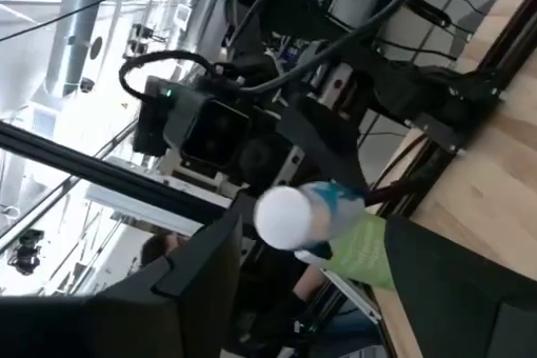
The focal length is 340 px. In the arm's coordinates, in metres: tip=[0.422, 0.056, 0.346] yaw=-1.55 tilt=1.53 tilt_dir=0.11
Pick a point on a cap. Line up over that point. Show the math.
Cap: pixel (283, 216)
Spot straight below the gripper: right of the picture
Error right in the picture ≈ -0.008 m
Error up in the picture ≈ 0.013 m
Picture right, in the arm's axes = (cos(yaw), sin(yaw)) = (cos(-1.55), sin(-1.55)) = (0.021, -1.000)
Picture up, in the arm's axes = (-sin(yaw), cos(yaw)) = (1.000, 0.021)
Move = error right × picture right + error up × picture up = -0.008 × (0.021, -1.000) + 0.013 × (1.000, 0.021) = (0.013, 0.008) m
Target = tip + move = (0.422, 0.056) + (0.013, 0.008) = (0.435, 0.064) m
Length of the move = √(0.013² + 0.008²) = 0.015 m
Lined up to begin with (within 0.02 m)? 0.015 < 0.02, so yes
